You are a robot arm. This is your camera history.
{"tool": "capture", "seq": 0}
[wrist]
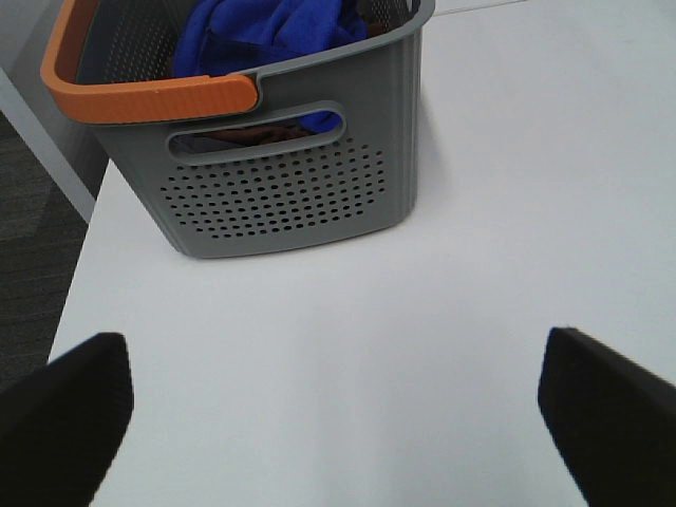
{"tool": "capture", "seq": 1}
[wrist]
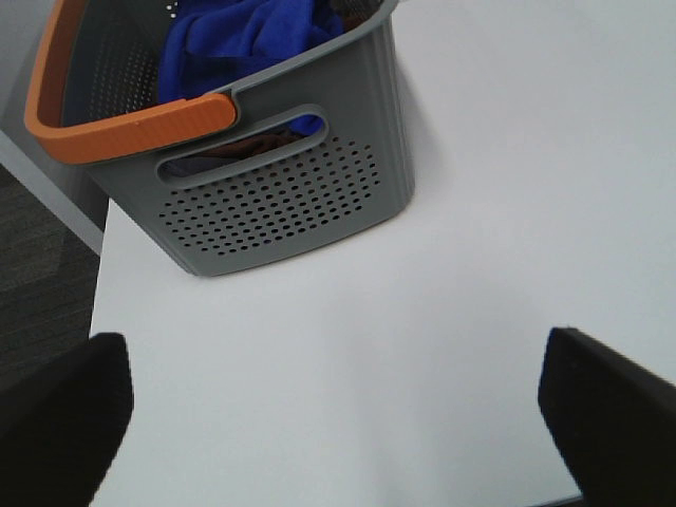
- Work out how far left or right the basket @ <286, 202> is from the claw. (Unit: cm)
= left 3.4
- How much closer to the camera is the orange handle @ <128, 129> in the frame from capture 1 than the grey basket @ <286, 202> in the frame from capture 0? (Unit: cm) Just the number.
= 8.9
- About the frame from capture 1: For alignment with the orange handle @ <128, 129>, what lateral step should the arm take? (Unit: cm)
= left 12.3
